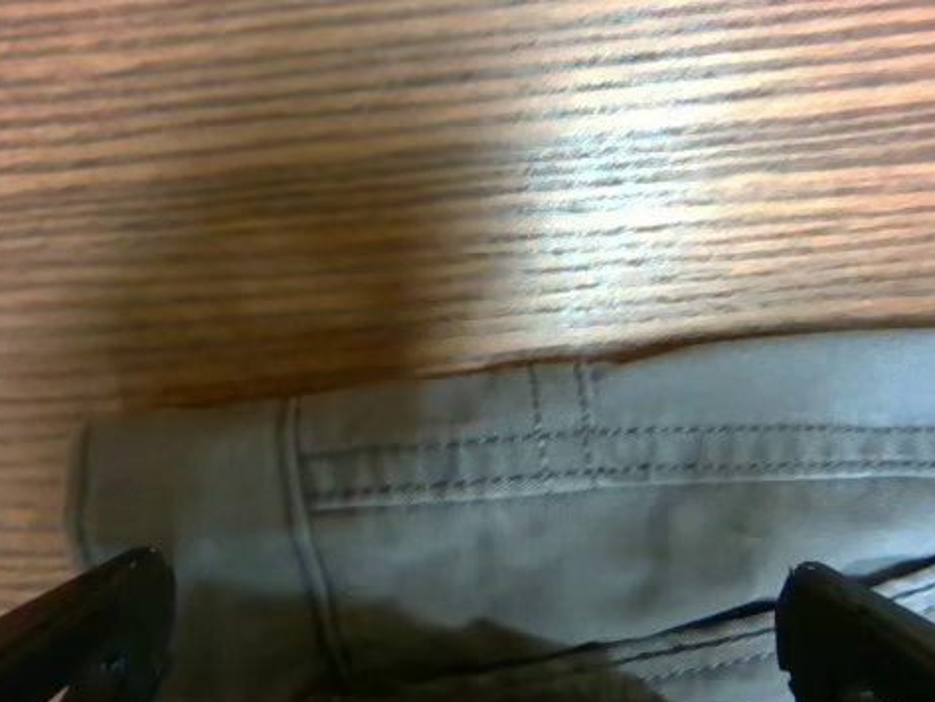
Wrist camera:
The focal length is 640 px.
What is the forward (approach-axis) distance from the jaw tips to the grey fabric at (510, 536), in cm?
2.6 cm

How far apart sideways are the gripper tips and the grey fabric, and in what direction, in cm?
right: 0.7 cm

